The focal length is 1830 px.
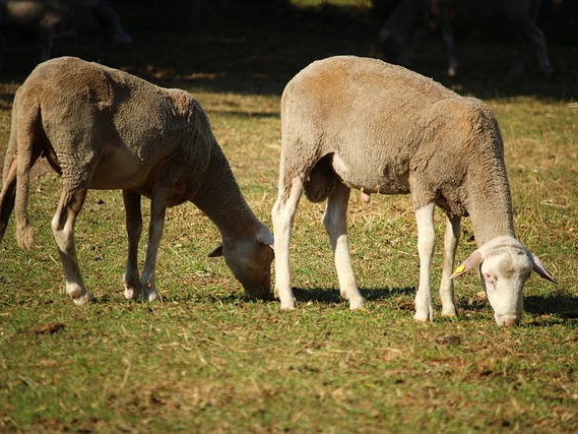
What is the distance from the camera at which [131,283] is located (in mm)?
13059

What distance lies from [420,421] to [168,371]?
63.2 inches

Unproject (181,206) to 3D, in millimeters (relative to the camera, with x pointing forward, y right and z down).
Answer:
(18582, -1090, -103)

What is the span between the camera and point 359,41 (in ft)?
141

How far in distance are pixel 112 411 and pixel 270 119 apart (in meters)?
19.4

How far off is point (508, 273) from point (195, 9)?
31986 mm

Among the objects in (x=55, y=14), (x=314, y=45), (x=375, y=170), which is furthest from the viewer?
(x=314, y=45)

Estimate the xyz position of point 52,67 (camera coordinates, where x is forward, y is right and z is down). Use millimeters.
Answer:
(11810, -1523, -961)

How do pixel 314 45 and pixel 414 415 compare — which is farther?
pixel 314 45

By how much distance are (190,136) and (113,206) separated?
5565 mm

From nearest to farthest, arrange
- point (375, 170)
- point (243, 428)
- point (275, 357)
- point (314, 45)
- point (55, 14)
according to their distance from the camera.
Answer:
point (243, 428) < point (275, 357) < point (375, 170) < point (55, 14) < point (314, 45)

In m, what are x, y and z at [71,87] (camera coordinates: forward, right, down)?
(11.65, -1.38, -0.82)

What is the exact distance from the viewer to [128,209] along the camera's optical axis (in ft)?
44.4

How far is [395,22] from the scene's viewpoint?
37867 millimetres

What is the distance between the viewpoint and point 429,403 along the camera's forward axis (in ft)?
30.5

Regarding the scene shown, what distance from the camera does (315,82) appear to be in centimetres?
1291

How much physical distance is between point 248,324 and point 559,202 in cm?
876

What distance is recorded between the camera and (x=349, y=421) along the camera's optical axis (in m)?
8.75

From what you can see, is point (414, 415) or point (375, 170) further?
point (375, 170)

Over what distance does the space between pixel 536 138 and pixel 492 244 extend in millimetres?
15304

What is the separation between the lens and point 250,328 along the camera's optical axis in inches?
452

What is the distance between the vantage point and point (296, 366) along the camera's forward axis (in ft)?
33.1

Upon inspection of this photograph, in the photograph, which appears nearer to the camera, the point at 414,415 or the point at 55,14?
the point at 414,415
